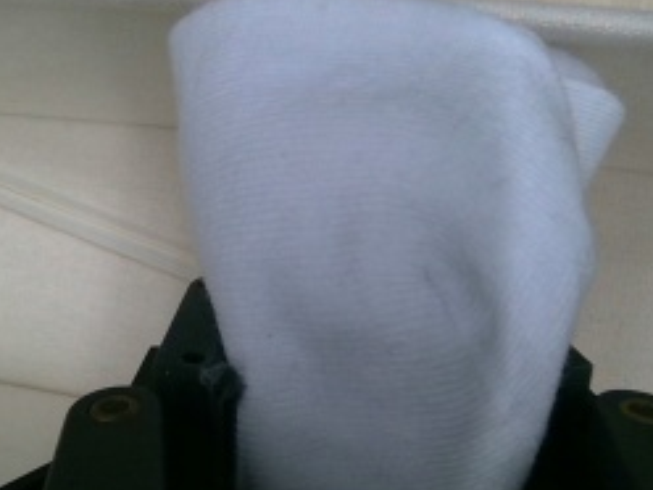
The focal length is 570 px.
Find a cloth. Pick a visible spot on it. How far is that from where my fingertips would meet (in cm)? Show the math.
Where the fingertips would meet: at (346, 320), depth ~ 11.2 cm
Cloth: at (383, 264), depth ~ 7.5 cm
Ahead = object depth - fingertip depth = 7.5 - 11.2 = -3.7 cm
Right of the fingertips ~ 0.1 cm
Down from the fingertips ~ -0.9 cm
Distance = sqrt(ahead**2 + right**2 + down**2) = sqrt((-3.7)**2 + 0.1**2 + (-0.9)**2) = 3.8 cm
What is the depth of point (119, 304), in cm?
19.0
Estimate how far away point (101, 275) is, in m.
0.191
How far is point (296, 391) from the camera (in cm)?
7.7
